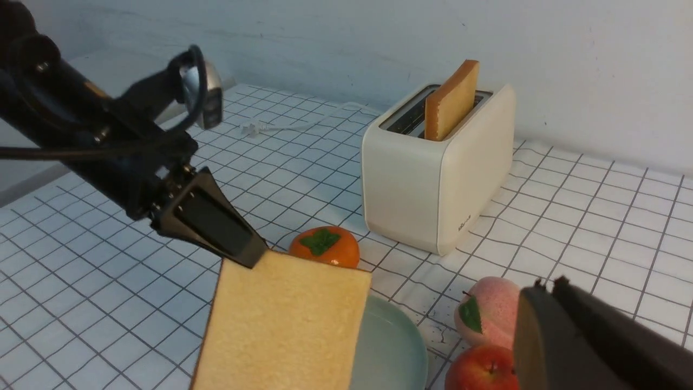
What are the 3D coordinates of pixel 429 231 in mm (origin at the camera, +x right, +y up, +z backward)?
(86, -32, -582)

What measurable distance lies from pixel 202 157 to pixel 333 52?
1.143ft

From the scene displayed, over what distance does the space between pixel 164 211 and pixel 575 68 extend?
0.64m

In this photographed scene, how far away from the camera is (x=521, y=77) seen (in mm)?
798

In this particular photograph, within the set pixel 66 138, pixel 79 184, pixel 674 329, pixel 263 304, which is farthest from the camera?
pixel 79 184

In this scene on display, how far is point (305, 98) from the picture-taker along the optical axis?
43.33 inches

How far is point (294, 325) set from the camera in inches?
14.62

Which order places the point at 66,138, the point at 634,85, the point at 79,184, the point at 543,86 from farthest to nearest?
1. the point at 79,184
2. the point at 543,86
3. the point at 634,85
4. the point at 66,138

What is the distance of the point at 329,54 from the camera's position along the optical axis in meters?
1.04

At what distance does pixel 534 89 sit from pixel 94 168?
0.67 m

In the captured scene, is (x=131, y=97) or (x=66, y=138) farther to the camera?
(x=131, y=97)

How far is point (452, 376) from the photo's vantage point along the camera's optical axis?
0.43 m

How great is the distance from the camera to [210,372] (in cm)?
34.9

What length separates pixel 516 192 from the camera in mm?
720

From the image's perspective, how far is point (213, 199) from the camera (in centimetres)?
35.1

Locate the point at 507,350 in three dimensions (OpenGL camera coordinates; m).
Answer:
(0.131, -0.128, -0.430)

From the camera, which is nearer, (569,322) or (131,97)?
(569,322)

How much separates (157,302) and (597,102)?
2.249ft

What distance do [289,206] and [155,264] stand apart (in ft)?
0.68

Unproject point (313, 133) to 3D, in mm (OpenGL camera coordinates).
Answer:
(-84, 137, -953)

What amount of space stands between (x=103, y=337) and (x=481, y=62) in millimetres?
691

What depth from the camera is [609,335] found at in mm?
88

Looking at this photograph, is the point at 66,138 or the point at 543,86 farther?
the point at 543,86
